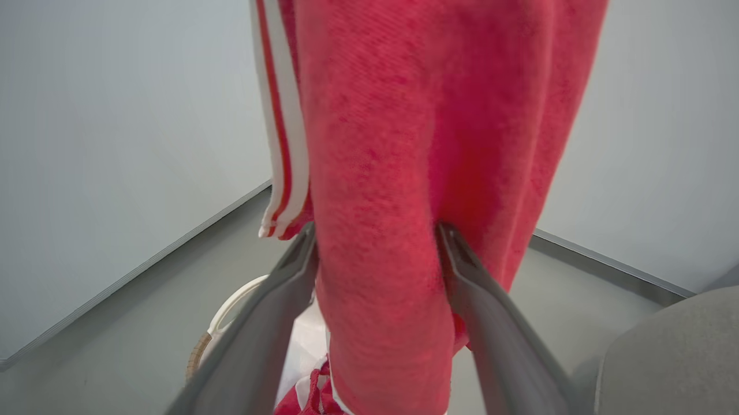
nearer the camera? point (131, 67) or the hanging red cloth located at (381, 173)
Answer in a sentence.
I'd say the hanging red cloth located at (381, 173).
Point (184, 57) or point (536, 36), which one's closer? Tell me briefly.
Looks like point (536, 36).
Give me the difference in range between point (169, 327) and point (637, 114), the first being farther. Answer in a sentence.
My estimate is 11 centimeters.
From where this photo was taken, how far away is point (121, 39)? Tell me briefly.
37 centimeters, roughly.
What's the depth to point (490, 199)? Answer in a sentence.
It's 10 centimeters away.
